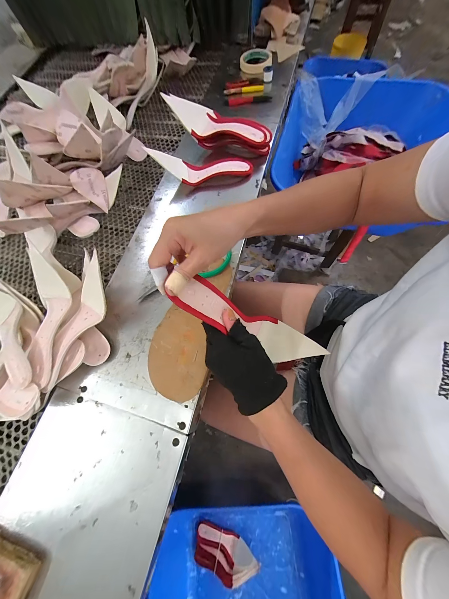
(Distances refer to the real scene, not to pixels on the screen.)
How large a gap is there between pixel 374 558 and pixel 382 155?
91.7 centimetres

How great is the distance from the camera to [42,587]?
24.3 cm

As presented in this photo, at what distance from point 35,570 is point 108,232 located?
53.7cm

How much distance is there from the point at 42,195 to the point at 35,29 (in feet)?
2.853

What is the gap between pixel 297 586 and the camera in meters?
0.710

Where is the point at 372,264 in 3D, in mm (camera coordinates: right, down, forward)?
(823, -194, 1107)

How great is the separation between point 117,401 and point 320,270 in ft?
3.664

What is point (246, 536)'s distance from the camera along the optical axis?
0.765m

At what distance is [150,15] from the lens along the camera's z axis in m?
0.586

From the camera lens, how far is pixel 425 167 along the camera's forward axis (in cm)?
19.0

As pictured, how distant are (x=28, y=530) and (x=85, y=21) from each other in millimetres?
1316

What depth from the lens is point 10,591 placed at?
23.5cm

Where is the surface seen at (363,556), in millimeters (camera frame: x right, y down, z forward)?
(131, 241, 187)

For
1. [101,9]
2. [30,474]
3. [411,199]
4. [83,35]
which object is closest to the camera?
[411,199]

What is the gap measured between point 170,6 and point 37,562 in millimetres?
1164

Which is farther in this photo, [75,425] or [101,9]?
[101,9]

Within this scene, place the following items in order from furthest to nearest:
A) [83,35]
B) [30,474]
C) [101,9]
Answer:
[83,35]
[101,9]
[30,474]

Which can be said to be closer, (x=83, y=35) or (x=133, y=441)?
(x=133, y=441)

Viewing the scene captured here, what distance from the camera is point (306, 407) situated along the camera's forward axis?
1.280 feet

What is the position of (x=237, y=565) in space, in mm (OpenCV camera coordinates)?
(44, 918, 688)

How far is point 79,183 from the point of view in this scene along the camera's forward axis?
46.1cm

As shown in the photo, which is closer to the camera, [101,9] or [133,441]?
[133,441]

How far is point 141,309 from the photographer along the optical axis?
366 millimetres
